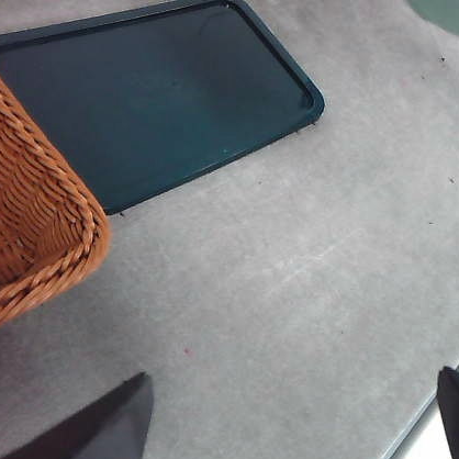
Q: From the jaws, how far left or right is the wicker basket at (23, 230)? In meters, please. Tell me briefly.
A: It comes to 0.170 meters left.
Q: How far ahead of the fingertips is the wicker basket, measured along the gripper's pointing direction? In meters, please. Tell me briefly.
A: 0.192 meters forward.
